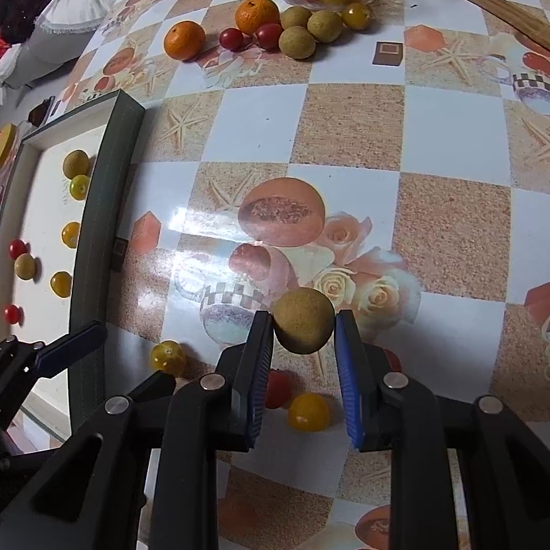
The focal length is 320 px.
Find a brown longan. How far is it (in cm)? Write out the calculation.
Pixel: (303, 320)
Edge pixels: (292, 289), (316, 351)
Span in the image = sqrt((316 - 292)^2 + (351 - 289)^2) = 66 px
True span ≈ 2.5 cm
Depth = focal length * true span / span in the image = 320 * 2.5 / 66 = 12.1 cm
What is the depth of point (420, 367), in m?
0.145
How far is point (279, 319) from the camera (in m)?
0.116
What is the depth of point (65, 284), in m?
0.206
